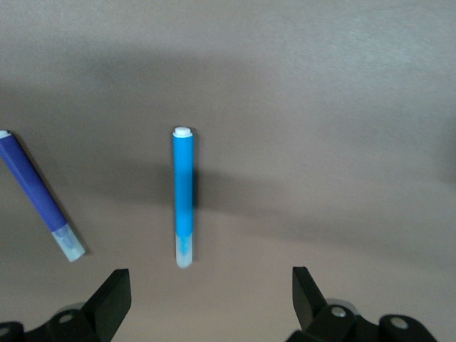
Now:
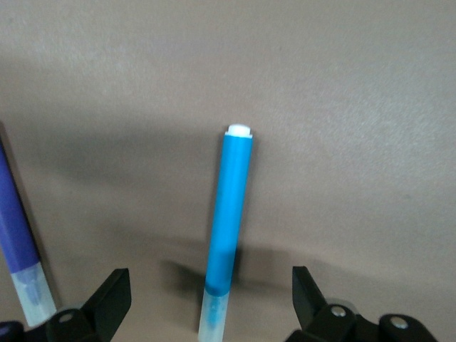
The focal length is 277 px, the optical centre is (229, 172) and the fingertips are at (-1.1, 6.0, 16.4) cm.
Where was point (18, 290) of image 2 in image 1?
[58, 241]
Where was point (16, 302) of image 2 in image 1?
[58, 247]
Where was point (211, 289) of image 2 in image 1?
[179, 234]
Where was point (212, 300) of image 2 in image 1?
[181, 239]
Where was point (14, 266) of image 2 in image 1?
[53, 228]
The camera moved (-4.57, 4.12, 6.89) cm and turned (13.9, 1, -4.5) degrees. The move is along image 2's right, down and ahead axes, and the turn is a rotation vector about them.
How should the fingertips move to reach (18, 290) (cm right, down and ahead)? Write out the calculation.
Same point in image 1: (58, 241)
Lens distortion: small
Without the rotation = (58, 241) rotated by (-13.9, -1, 4.5) degrees = (27, 304)
Parallax in y = 304 - 290 = 14 px
Pixels from centre = 304 - 172 = 132 px
Depth = (focal length * move down - pixels from centre * move ahead) / parallax = (277 * 4.12 - 132 * 6.89) / 14 = (1141.24 - 909.48) / 14 = 231.76 / 14 = 16.6 cm
Right of the camera ≈ -12.9 cm
Down from the camera ≈ 7.1 cm
Offset = (right, down, depth) - fingertips = (-12.9, 7.1, 16.6) - (-1.1, 6.0, 16.4) = (-11.8, 1.1, 0.2) cm
Would the fingertips close on that exact spot? no
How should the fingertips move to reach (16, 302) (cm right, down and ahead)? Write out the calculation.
Same point in image 1: (58, 247)
Lens distortion: small
Without the rotation = (58, 247) rotated by (-13.9, -1, 4.5) degrees = (25, 311)
Parallax in x = 25 - 16 = 9 px, too small to triangulate
Depth by eye ≈ 18.2 cm
Right of the camera ≈ -14.2 cm
Down from the camera ≈ 8.7 cm
Offset = (right, down, depth) - fingertips = (-14.2, 8.7, 18.2) - (-1.1, 6.0, 16.4) = (-13.1, 2.7, 1.8) cm
Would the fingertips close on that exact spot? no
